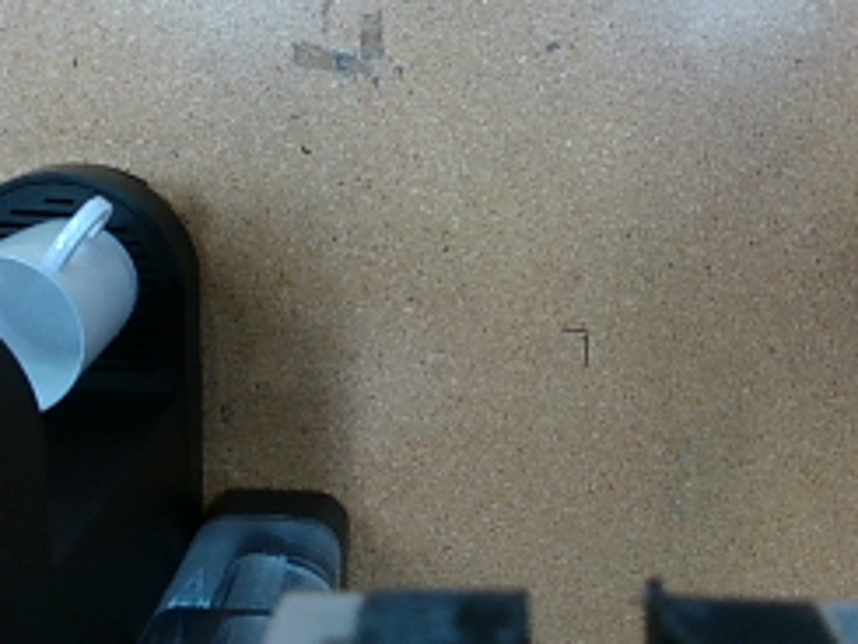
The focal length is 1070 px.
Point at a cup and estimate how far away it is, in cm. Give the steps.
Location: (54, 285)
Edges: (15, 236), (106, 343)
Apparent size = sqrt((106 - 15)^2 + (343 - 236)^2) = 140 px
Real size: about 6.1 cm
Depth = focal length * real size / apparent size = 1070 * 6.1 / 140 = 46.6 cm
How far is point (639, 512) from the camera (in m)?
0.58
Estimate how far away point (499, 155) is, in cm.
53.7
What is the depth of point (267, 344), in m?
0.56
